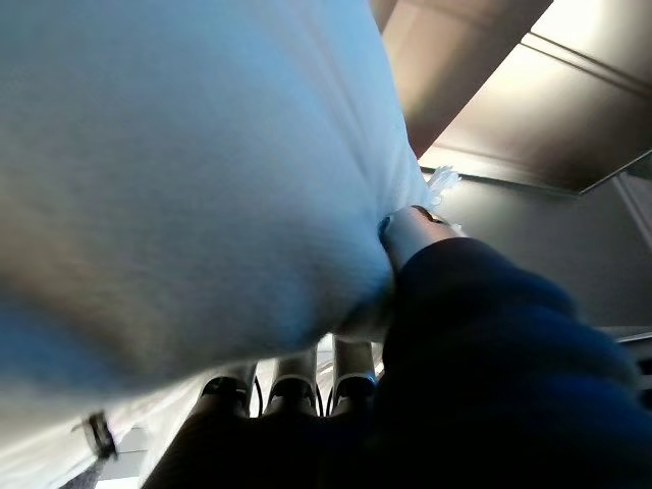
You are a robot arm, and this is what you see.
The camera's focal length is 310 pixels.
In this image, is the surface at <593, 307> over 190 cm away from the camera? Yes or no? No.
